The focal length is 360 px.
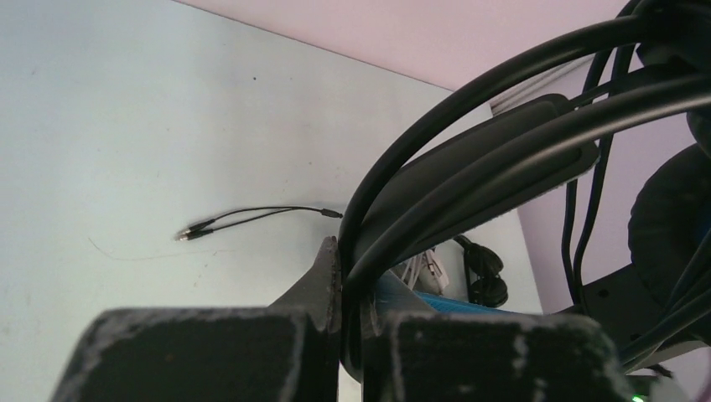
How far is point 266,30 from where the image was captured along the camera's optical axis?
63.7cm

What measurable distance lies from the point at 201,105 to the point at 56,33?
0.597ft

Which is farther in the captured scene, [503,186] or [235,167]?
[235,167]

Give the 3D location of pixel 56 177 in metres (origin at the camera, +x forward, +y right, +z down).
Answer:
(0.404, -0.342, -0.027)

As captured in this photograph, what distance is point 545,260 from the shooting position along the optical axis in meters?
0.886

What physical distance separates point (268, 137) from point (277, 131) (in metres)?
0.022

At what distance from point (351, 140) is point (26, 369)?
528 mm

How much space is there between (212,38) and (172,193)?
27.0 cm

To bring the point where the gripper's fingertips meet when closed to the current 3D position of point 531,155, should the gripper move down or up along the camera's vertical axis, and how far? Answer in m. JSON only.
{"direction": "up", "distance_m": 0.028}

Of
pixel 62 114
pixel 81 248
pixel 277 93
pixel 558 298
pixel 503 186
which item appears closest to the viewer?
pixel 503 186

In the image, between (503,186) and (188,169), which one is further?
(188,169)

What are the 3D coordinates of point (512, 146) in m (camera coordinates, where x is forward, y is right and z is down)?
(0.079, 0.034, -0.012)

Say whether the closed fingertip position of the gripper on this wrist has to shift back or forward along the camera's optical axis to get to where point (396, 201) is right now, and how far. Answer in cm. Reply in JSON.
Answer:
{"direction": "back", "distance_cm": 4.3}

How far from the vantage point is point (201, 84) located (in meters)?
0.536

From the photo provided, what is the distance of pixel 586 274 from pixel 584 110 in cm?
89.5

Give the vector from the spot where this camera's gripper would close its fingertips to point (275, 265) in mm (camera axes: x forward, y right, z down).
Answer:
(368, -116, 74)

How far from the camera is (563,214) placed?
863 millimetres

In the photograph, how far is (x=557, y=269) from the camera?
0.863 metres

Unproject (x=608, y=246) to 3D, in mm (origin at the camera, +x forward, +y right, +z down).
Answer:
(784, 549, 98)

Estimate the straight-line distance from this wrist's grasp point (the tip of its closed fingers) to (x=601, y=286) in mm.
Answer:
149

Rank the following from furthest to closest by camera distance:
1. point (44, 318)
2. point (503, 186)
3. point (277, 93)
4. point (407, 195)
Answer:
point (277, 93) > point (44, 318) > point (407, 195) > point (503, 186)

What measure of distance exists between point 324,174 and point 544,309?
2.148ft

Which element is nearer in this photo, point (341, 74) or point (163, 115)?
point (163, 115)

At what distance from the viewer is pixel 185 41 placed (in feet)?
1.783

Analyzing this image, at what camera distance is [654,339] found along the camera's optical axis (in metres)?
0.165

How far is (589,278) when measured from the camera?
0.812 metres

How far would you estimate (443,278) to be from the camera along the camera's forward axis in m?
0.611
